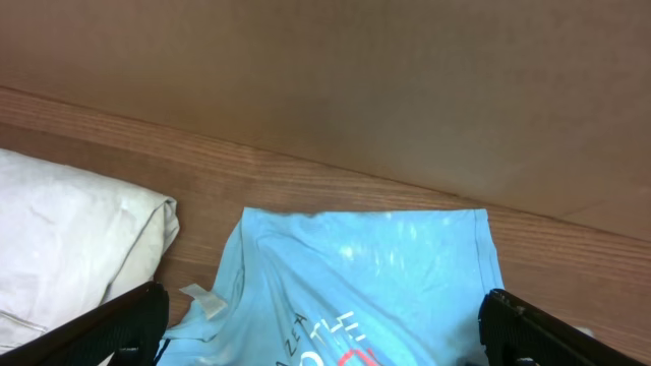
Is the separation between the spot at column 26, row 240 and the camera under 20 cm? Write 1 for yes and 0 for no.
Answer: 0
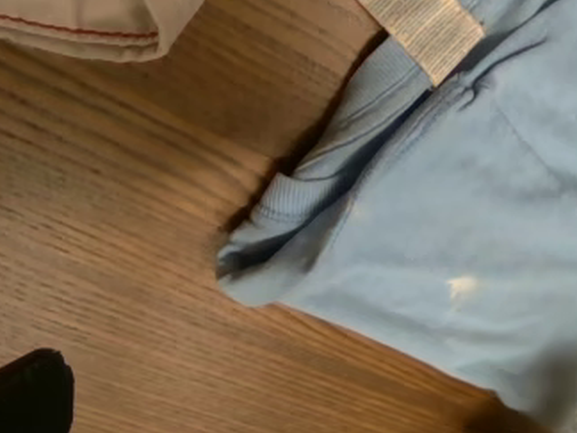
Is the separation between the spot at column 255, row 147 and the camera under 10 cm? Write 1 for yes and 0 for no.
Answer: 0
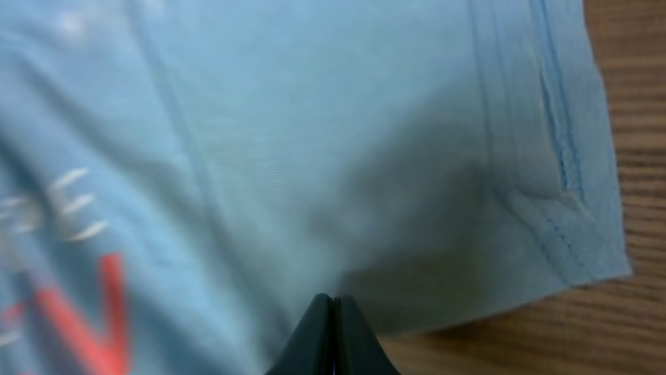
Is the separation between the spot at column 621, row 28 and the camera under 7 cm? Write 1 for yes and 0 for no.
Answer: 0
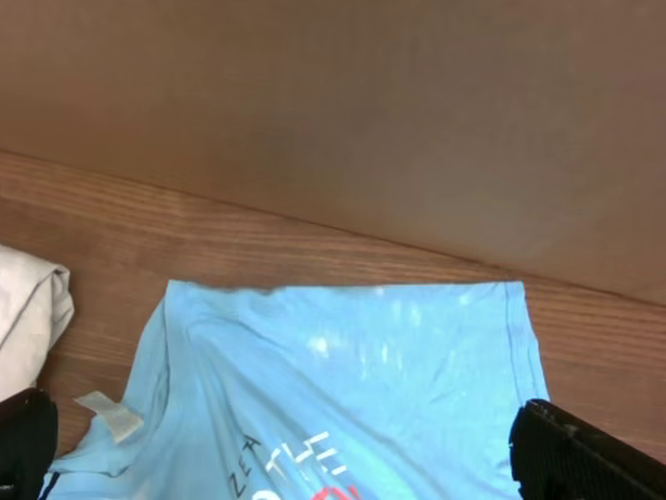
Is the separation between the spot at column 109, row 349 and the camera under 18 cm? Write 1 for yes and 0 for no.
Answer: 0
